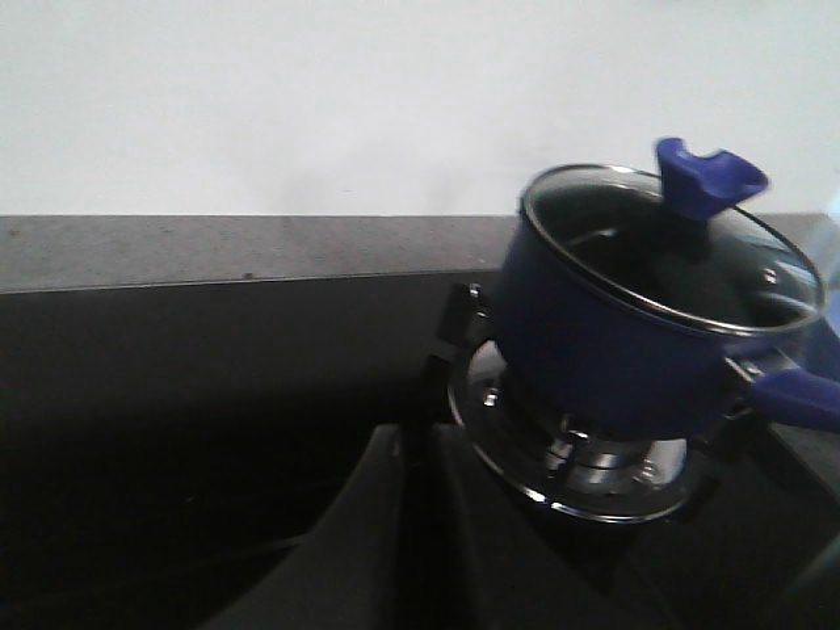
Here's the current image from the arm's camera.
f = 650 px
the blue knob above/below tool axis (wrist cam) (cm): up by 1
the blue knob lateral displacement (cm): right by 15
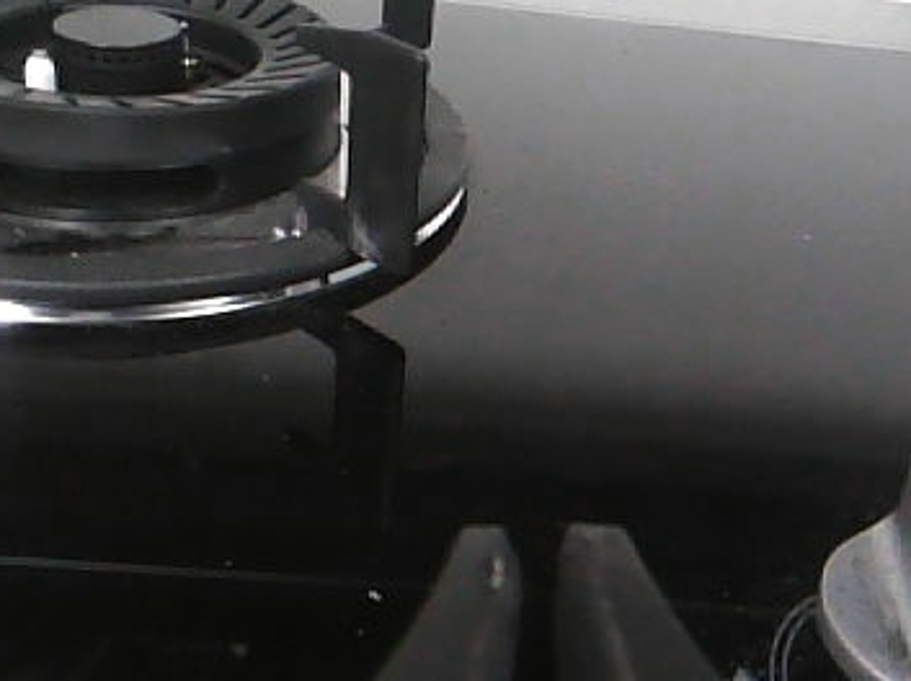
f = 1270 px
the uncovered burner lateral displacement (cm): left by 9
